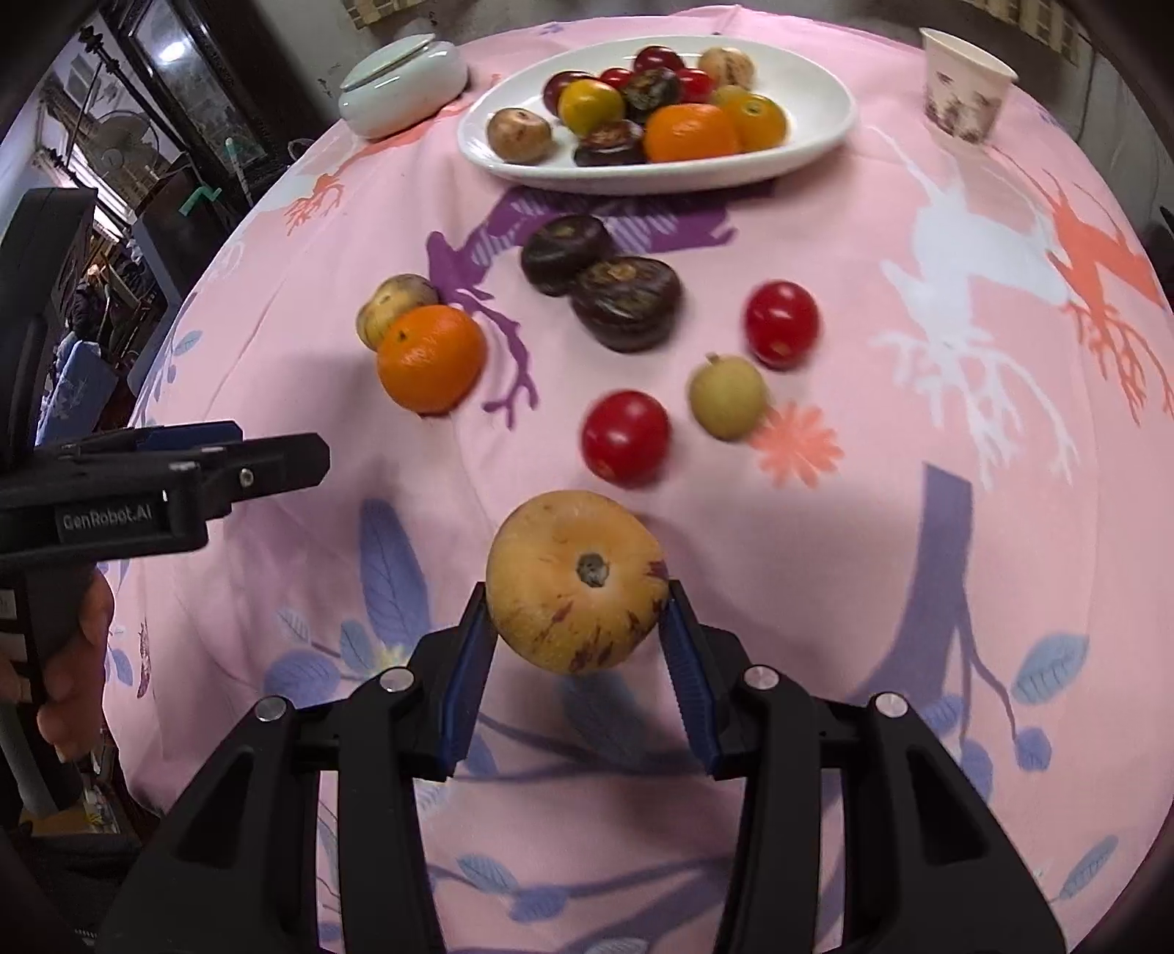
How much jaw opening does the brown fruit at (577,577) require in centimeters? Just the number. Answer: 4.5
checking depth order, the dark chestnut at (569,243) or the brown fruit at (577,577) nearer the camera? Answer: brown fruit
